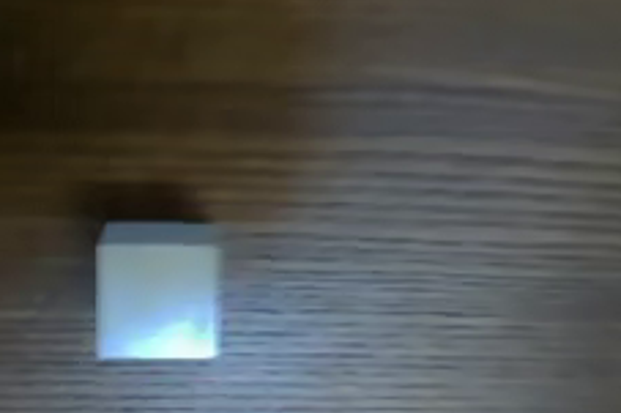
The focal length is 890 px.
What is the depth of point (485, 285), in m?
0.227
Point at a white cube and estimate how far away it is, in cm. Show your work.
Location: (157, 258)
Edge pixels: (158, 222), (158, 359)
Size in pixels = 359 - 222 = 137 px
Actual size ~ 3.2 cm
Distance from the camera = focal length * actual size / size in pixels = 890 * 3.2 / 137 = 20.8 cm
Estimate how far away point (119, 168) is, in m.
0.212
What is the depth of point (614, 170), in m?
0.224
